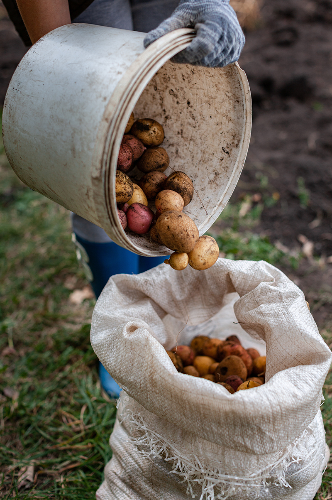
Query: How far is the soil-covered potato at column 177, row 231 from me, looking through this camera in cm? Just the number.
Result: 70.0
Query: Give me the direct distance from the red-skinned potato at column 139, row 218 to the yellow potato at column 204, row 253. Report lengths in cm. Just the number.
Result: 10.8
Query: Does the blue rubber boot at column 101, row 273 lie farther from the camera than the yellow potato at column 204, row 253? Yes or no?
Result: yes
